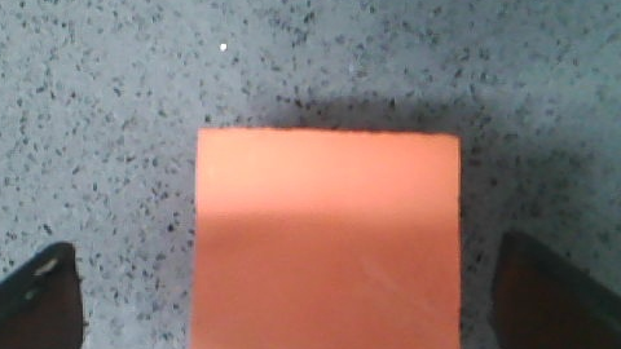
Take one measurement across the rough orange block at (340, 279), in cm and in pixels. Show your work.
Actual size: about 5.8 cm
Edge pixels: (194, 275), (459, 283)
Apparent size = sqrt((459 - 194)^2 + (283 - 275)^2) = 265 px
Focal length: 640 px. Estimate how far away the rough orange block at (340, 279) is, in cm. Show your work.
Distance from the camera = focal length * actual size / apparent size = 640 * 5.8 / 265 = 14.0 cm
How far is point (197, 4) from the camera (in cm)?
21.9
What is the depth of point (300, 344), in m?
0.138
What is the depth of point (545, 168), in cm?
20.8
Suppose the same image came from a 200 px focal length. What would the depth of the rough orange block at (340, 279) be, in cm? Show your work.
Distance from the camera = focal length * actual size / apparent size = 200 * 5.8 / 265 = 4.4 cm
